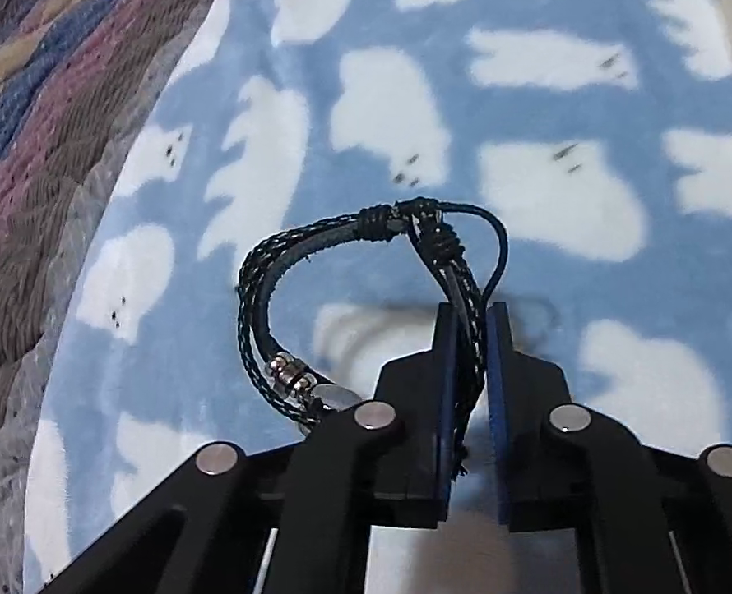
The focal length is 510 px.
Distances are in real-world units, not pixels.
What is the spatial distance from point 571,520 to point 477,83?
0.618 ft

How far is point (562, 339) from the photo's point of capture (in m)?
0.157

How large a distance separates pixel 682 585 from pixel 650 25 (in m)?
0.250

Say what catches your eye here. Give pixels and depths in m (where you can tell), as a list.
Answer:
- striped quilt [19, 131]
- blue fleece blanket [553, 131]: 0.185 m

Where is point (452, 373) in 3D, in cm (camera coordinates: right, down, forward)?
(1.6, 1.5, 9.4)

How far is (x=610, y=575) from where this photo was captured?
48 mm

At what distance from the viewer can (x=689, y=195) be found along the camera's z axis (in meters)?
0.162

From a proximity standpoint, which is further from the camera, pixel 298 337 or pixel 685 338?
pixel 298 337

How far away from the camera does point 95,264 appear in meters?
0.224

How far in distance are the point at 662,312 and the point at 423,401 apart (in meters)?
0.110

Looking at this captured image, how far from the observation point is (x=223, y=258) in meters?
0.205

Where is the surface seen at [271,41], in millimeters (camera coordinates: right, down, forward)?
(-58, -136, 252)

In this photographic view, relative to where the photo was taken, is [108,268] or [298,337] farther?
[108,268]

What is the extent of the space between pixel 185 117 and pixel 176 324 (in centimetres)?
11.6

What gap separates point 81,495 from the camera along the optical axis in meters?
0.180

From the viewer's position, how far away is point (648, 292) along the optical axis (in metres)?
0.154

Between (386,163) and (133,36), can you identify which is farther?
(133,36)

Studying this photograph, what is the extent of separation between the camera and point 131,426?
185 millimetres
